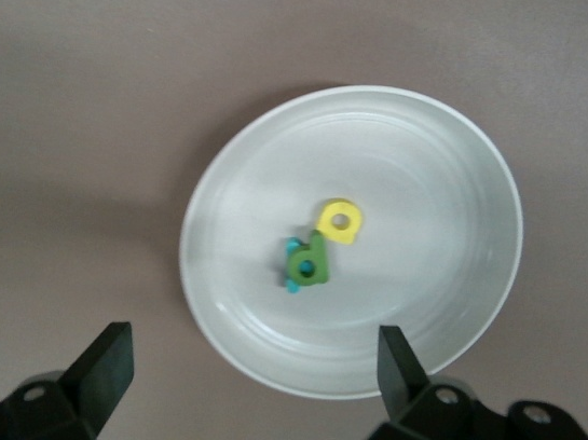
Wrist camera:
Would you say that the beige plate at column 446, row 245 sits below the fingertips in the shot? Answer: No.
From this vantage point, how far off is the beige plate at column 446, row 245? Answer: Around 0.264 meters.
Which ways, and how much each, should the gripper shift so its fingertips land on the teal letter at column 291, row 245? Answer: Right 0.015 meters, up 0.012 meters and forward 0.091 meters.
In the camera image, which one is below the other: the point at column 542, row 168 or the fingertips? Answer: The fingertips.
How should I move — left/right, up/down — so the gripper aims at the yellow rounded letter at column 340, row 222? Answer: Right 0.044 meters and up 0.025 meters.
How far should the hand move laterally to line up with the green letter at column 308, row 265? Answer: Right 0.025 meters.
